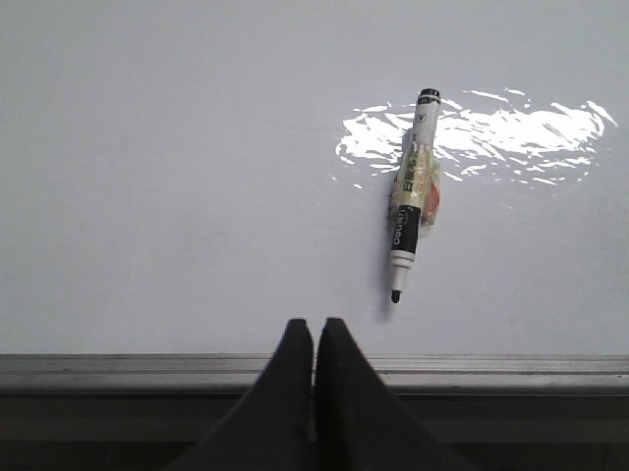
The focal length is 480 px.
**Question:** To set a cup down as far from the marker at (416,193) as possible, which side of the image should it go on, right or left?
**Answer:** left

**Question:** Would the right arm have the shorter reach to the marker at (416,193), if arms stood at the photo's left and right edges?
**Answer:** yes

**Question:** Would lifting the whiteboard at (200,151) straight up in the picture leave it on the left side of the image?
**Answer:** yes

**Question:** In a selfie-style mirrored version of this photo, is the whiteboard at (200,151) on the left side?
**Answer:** no

